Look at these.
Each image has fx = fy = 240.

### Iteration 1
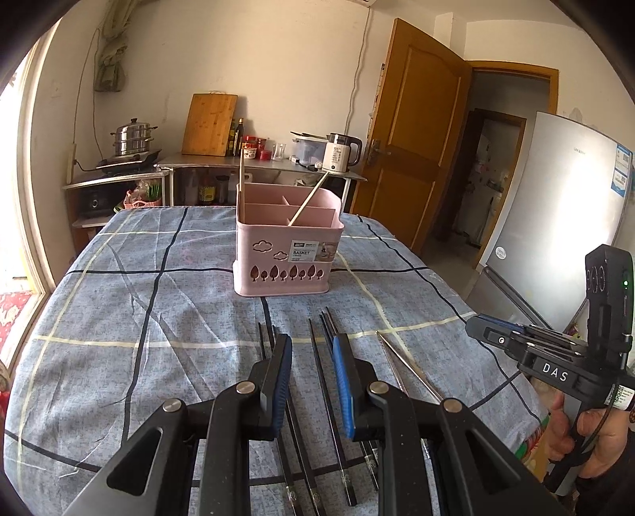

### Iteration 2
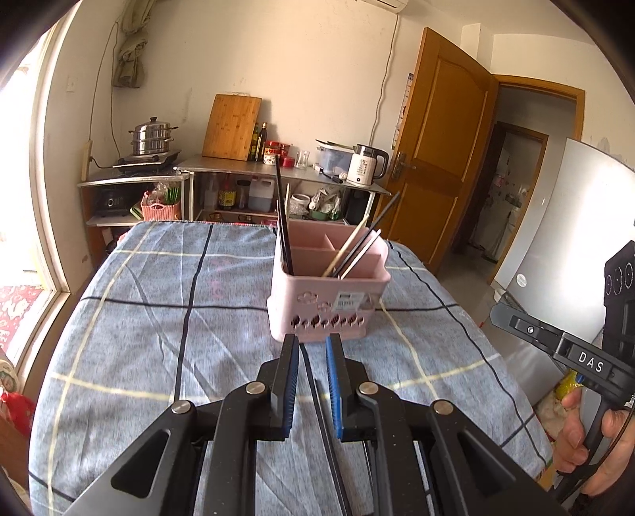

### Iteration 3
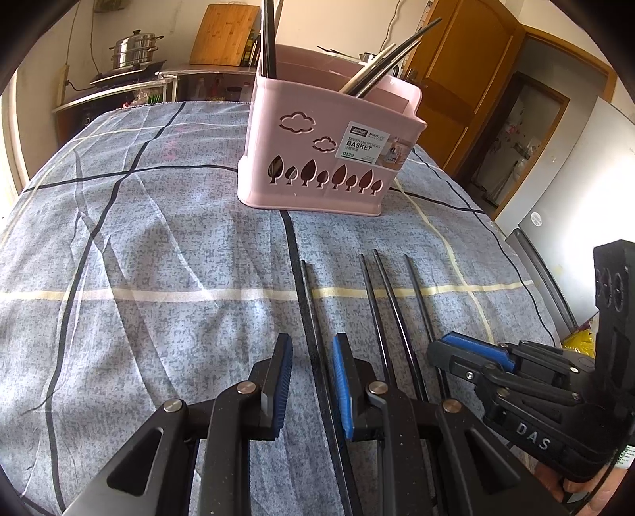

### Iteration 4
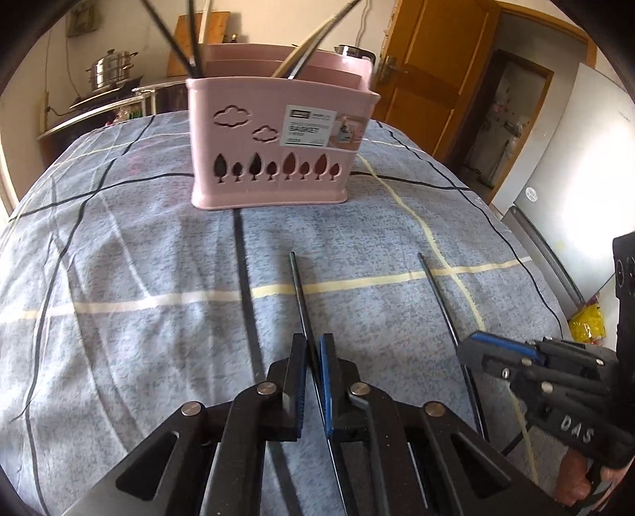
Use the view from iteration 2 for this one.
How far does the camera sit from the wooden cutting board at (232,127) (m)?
1.27 m.
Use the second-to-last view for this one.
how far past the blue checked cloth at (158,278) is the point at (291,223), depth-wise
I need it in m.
0.06 m.
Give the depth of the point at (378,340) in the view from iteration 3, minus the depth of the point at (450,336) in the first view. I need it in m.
-0.19 m.
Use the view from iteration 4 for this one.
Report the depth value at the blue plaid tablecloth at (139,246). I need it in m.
0.14 m.
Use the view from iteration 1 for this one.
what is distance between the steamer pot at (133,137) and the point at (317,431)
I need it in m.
1.57 m.
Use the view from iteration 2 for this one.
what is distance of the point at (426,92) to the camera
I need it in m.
1.07 m.
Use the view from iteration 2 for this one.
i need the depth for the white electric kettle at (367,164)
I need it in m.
1.23 m.
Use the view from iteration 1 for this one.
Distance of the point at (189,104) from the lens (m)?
1.16 m.
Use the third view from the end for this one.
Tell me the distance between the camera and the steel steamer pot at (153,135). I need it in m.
0.95 m.
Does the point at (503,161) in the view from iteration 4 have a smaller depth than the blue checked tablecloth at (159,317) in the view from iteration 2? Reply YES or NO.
NO.
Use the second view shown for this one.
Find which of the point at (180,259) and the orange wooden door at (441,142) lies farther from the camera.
The orange wooden door at (441,142).
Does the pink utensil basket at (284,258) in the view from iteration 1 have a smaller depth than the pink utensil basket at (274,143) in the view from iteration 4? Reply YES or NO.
NO.
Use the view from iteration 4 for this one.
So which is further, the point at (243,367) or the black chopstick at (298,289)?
The black chopstick at (298,289).
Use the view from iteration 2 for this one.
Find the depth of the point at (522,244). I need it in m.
1.97 m.
